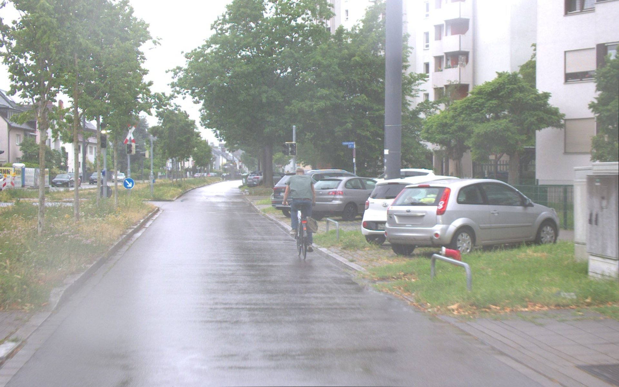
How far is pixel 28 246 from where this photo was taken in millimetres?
17320

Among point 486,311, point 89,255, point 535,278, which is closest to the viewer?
point 486,311

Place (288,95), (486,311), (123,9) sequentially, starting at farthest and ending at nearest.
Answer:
1. (288,95)
2. (123,9)
3. (486,311)

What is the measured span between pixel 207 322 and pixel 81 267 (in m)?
4.57

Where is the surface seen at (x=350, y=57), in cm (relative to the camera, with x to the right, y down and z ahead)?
(295, -891, 7494)

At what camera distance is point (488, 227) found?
20.4m

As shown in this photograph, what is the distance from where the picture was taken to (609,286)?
12911mm

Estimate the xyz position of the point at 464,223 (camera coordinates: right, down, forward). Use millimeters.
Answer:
(2831, 596, 19875)

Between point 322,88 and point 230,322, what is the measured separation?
2467 inches

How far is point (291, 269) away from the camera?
56.1 ft

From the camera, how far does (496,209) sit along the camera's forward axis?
2065cm

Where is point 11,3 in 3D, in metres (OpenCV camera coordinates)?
(-4.94, -3.09, 18.47)

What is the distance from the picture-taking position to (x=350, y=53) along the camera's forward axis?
75542 millimetres

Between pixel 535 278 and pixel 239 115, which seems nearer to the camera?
pixel 535 278

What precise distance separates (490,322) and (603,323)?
114cm

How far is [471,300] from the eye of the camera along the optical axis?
41.3ft

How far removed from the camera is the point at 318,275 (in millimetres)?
20139

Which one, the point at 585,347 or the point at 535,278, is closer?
the point at 585,347

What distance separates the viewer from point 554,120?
43.2 meters

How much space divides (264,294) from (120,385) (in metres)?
6.10

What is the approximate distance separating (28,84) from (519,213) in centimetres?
926

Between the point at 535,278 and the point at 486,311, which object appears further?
the point at 535,278

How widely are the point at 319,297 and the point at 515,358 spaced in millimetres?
10855
